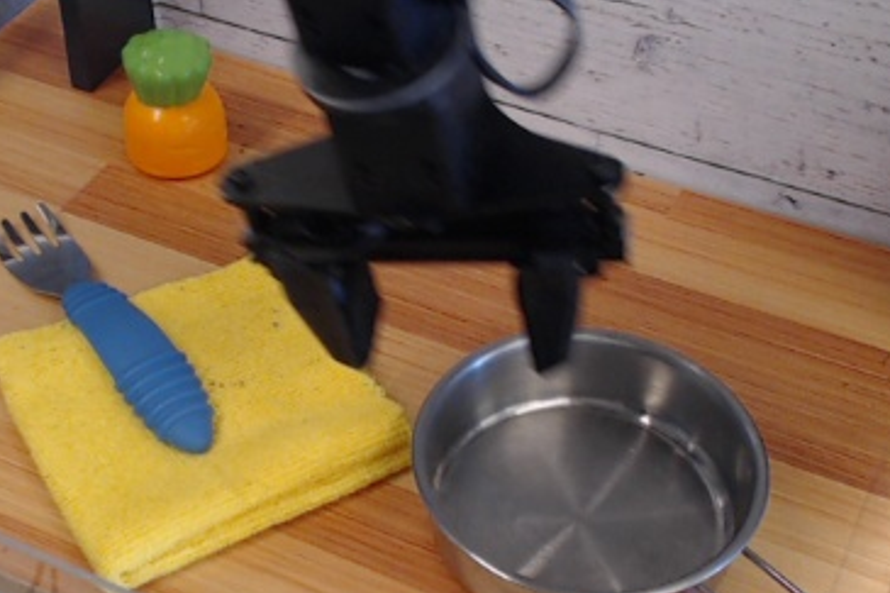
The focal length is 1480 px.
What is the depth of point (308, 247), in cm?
38.4
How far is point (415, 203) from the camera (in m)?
0.360
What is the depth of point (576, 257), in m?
0.371
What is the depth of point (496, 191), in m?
0.361
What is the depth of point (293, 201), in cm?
37.2
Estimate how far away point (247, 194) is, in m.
0.377
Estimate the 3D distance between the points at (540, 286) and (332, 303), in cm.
5.7
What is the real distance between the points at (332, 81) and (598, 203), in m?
0.075
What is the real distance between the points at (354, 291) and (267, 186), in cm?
4.7
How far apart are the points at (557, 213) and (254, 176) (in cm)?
7.8
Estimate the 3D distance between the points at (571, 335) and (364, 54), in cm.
10.5
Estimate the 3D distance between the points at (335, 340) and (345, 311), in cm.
1.0
